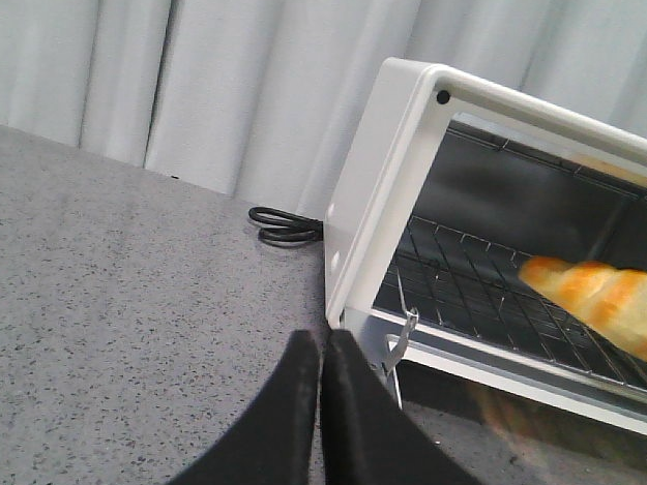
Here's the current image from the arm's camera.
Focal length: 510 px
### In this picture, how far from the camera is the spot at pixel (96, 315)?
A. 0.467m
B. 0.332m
B.

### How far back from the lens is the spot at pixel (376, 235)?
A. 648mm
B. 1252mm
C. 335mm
C.

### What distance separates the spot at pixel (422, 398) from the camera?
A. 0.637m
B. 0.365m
B.

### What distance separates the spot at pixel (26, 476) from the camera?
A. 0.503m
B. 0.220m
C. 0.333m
B.

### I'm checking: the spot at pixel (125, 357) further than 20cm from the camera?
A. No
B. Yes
B.

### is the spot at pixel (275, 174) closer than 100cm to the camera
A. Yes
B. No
A.

